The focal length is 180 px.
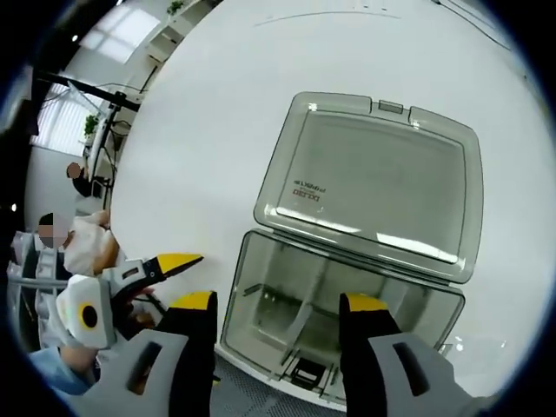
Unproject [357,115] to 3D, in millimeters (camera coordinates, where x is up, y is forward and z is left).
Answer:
(75, 118, -60)

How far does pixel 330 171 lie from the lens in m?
0.124

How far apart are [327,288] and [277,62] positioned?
27.2 centimetres

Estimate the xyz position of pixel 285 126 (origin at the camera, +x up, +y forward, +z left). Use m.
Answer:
(0.069, 0.136, -0.005)

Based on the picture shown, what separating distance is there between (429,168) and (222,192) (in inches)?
7.74

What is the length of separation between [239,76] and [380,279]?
0.996ft

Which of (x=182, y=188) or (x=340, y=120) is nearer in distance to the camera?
(x=340, y=120)

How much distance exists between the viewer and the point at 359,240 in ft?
0.356

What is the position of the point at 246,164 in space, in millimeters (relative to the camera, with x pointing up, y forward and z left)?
(51, 187, 34)

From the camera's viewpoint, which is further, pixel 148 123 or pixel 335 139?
pixel 148 123

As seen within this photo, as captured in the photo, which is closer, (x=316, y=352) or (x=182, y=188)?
(x=316, y=352)

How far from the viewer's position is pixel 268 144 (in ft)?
0.583

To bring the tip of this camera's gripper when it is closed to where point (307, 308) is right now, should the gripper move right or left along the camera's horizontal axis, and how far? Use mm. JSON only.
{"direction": "right", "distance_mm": 21}

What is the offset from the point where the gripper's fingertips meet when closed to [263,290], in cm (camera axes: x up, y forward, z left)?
(-1.3, 3.9, 1.9)

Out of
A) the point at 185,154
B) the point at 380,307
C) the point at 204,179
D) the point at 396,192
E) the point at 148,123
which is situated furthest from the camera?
the point at 148,123

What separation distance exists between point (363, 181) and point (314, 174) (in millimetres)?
35

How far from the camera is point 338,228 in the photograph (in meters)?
0.115

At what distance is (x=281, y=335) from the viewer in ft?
0.501

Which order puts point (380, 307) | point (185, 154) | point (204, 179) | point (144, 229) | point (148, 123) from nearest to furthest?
1. point (380, 307)
2. point (204, 179)
3. point (185, 154)
4. point (144, 229)
5. point (148, 123)

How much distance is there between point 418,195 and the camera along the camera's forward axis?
0.317ft

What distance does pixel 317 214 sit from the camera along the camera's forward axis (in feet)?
0.403

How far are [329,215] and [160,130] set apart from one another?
1.220 ft

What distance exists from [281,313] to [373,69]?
271 millimetres

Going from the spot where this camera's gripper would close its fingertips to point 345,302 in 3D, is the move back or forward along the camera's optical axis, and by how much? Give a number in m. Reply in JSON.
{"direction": "back", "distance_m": 0.034}

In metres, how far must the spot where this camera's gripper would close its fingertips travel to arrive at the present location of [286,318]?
0.046

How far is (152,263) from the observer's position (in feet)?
0.500

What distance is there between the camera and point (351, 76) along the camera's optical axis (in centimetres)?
14.5
